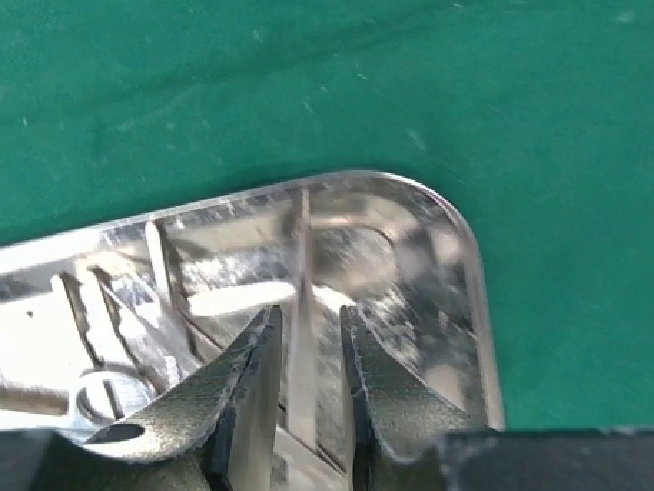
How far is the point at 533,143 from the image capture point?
15.0 cm

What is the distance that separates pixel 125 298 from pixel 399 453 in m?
0.14

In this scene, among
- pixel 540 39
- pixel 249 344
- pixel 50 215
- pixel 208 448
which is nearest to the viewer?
pixel 208 448

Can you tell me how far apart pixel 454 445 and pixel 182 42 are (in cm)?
12.8

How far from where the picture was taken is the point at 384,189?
0.16 m

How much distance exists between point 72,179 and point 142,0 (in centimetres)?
5.3

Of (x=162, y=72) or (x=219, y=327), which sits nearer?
(x=162, y=72)

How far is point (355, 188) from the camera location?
0.512 ft

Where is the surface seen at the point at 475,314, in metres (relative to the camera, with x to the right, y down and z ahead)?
(0.047, 0.021, 0.175)

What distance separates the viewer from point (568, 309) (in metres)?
0.17

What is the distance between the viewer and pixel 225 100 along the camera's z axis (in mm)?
146

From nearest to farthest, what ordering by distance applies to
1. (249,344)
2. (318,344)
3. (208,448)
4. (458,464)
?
(458,464) → (208,448) → (249,344) → (318,344)

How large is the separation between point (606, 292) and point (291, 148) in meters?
0.11

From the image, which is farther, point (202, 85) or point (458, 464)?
point (202, 85)

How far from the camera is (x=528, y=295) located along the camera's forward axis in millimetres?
173

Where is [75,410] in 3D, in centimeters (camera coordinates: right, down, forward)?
(-8.4, 5.5, 19.1)

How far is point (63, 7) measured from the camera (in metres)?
0.14

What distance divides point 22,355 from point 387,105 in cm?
14.1

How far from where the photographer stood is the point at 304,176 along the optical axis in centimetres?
15.5

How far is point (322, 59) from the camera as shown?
141 mm

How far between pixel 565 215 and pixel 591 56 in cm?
4.5

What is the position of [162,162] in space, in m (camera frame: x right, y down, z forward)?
(-0.045, -0.023, 0.154)

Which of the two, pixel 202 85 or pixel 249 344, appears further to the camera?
pixel 202 85
